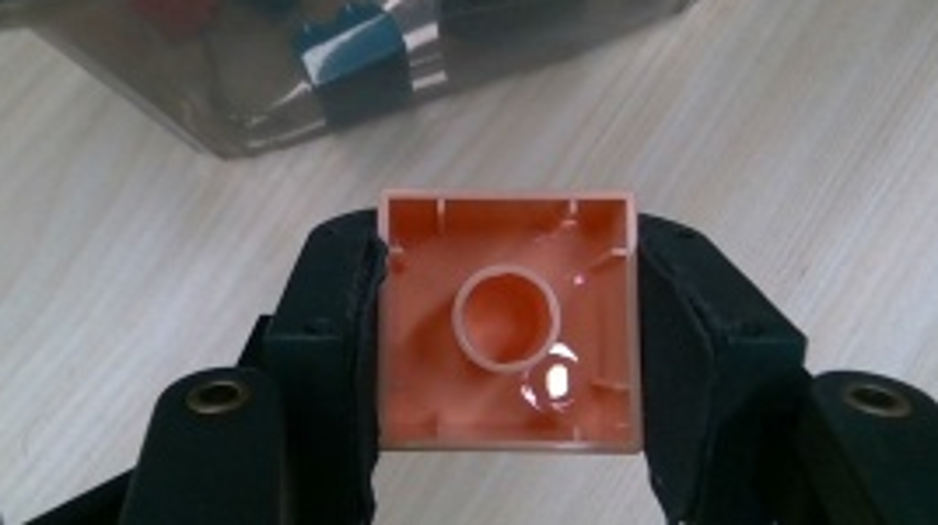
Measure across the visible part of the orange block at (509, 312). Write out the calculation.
Real span ≈ 3.2 cm
Opposite edges: (509, 197), (509, 446)
Apparent span = 446 − 197 = 249 px
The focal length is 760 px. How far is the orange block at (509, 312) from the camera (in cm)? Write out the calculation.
Depth = focal length × real span ÷ apparent span = 760 × 3.2 ÷ 249 = 9.8 cm
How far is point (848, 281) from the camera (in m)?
0.237
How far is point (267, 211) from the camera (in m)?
0.259
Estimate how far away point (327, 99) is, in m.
0.233
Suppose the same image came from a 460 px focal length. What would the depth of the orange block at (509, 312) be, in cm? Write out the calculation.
Depth = focal length × real span ÷ apparent span = 460 × 3.2 ÷ 249 = 5.9 cm
